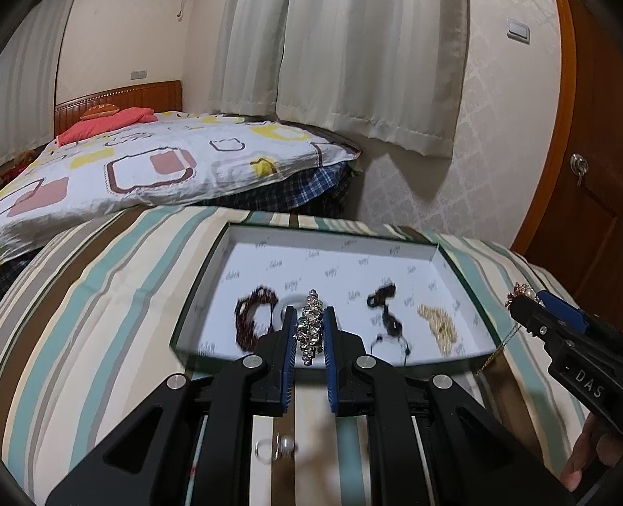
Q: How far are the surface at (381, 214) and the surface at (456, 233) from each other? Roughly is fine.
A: ~34 cm
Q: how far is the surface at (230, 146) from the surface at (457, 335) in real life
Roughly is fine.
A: ~79 cm
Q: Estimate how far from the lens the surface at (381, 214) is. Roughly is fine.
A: ~103 cm
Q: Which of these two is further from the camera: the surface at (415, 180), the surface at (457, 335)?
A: the surface at (415, 180)
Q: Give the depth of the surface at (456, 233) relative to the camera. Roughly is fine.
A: ~83 cm
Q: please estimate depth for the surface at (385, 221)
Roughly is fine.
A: ~103 cm
